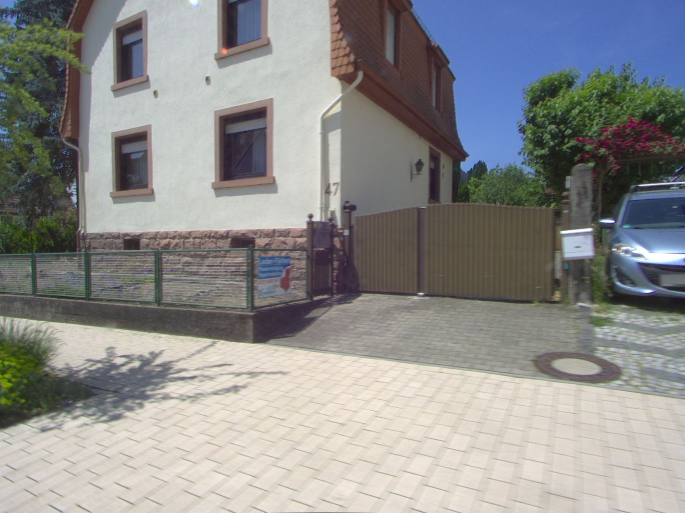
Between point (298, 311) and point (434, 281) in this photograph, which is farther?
point (434, 281)

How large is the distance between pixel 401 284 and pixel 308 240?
2.12 metres

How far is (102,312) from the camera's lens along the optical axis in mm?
7452

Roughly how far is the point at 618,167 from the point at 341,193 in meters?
8.81

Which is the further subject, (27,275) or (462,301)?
(27,275)

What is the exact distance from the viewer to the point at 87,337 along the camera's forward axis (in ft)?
21.5

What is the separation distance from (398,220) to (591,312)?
3.23 meters

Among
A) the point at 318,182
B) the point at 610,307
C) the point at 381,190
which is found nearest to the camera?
the point at 610,307

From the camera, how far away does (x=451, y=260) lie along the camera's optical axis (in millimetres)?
7230

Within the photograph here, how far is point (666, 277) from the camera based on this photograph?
5450 millimetres

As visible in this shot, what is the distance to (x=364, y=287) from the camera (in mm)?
7960

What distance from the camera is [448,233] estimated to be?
23.8ft

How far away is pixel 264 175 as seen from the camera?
30.3 ft

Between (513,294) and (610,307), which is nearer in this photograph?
(610,307)

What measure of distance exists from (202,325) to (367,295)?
3.04 metres

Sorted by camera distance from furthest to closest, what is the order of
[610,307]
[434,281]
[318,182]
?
[318,182], [434,281], [610,307]

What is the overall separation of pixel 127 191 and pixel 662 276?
11566 millimetres

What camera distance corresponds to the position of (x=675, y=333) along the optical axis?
5093mm

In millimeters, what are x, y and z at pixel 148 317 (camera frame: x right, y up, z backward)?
(-3249, -980, -6855)

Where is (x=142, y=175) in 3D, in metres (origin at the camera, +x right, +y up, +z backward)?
(-5.61, 2.20, -11.58)

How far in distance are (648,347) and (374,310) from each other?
3553mm

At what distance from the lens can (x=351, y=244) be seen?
833 centimetres

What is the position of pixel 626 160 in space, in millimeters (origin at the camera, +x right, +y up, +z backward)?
(8165, 2649, -12596)
